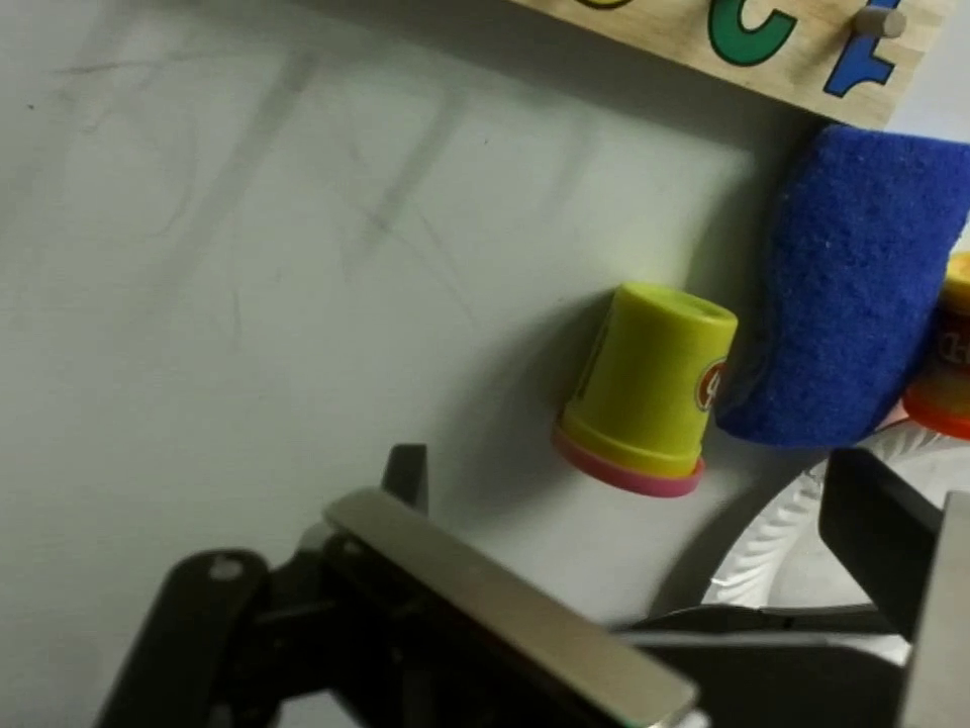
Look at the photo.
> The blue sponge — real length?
11 cm
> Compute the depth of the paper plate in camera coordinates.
32 cm
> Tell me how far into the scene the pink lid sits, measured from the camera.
22 cm
